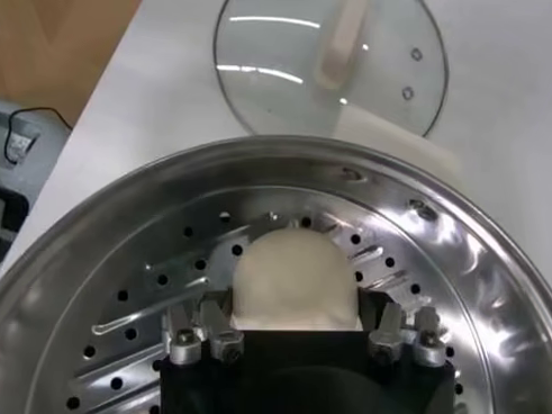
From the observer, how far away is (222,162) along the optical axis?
18.2 cm

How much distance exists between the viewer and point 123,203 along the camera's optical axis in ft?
0.572

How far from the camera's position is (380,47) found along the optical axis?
0.455 m

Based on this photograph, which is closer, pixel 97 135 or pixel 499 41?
pixel 97 135

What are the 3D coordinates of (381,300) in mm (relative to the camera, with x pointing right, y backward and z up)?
(58, -205, -52)

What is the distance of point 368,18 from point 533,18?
0.774 ft

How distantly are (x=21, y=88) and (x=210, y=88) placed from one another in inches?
40.71

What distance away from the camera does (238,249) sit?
24.1 centimetres

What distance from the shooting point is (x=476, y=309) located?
0.716ft

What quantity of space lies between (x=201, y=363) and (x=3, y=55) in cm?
140.8

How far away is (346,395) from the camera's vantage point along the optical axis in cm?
12.3

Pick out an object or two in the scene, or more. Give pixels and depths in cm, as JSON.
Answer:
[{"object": "baozi", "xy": [290, 276], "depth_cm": 23.6}]

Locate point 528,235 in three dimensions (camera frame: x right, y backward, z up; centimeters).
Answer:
(29.7, -43.2, -3.4)

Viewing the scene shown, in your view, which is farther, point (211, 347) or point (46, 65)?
point (46, 65)

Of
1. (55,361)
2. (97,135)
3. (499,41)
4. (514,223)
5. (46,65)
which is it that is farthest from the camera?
(46,65)

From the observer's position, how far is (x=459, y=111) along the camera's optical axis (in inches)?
17.87

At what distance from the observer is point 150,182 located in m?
0.172

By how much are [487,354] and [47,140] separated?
100.4 cm
